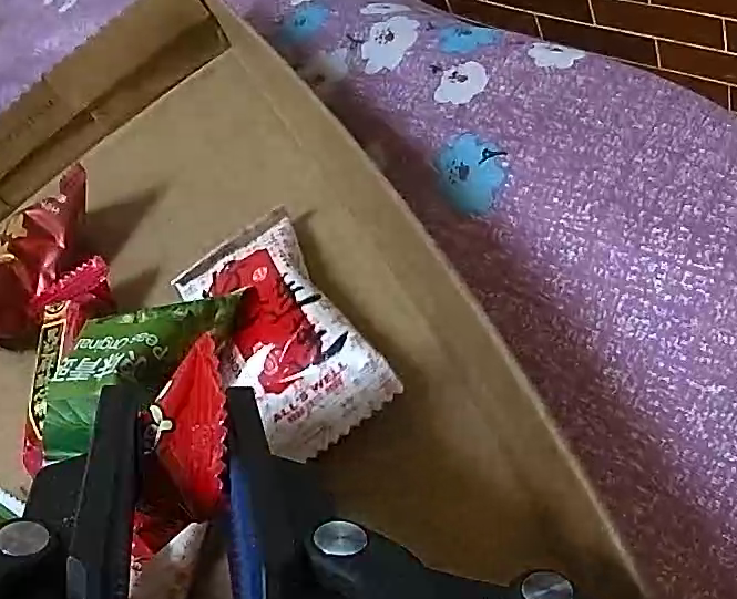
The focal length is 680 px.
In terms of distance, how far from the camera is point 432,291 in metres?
0.143

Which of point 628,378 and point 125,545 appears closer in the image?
point 125,545

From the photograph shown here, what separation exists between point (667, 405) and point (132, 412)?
0.343 ft

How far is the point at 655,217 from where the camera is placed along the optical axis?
152 mm

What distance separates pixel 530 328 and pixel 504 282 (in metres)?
0.014

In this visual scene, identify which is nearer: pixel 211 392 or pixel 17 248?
pixel 211 392

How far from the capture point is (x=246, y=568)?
0.265 ft

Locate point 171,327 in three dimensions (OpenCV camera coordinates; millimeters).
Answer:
(-46, 7, 155)

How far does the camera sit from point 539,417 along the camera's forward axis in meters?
0.106

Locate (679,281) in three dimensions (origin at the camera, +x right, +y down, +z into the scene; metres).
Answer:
(0.071, -0.002, 0.142)

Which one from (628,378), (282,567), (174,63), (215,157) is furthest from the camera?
(174,63)

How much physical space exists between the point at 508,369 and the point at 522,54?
4.78 inches

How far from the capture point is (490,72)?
0.640 ft

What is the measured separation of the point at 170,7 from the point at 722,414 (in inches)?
9.64

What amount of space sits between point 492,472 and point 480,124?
0.317 feet

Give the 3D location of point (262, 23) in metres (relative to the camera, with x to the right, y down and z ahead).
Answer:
(-0.041, -0.114, 0.265)

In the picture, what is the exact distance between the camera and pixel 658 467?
126 mm

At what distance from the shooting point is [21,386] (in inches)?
8.18

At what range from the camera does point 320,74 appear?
9.01 inches

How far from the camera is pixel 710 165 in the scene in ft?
0.503

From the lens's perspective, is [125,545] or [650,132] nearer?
[125,545]

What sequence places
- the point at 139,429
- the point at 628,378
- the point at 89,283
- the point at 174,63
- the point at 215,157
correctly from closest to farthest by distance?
the point at 139,429, the point at 628,378, the point at 89,283, the point at 215,157, the point at 174,63

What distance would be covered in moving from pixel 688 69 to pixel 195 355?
89.2 centimetres
